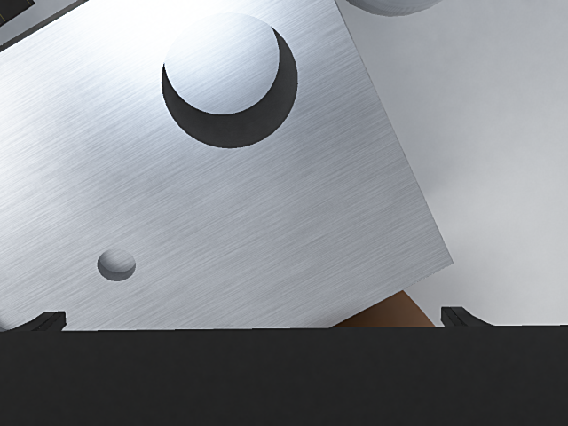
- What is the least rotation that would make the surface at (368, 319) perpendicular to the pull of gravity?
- 87°
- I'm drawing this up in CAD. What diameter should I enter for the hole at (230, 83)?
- 1.7 inches
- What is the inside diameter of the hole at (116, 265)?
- 0.5 inches
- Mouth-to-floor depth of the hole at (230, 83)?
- 1.6 inches
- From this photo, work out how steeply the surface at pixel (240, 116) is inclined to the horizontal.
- 90°
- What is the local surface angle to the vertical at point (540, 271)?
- 90°
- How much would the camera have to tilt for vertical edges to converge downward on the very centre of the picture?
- 27°
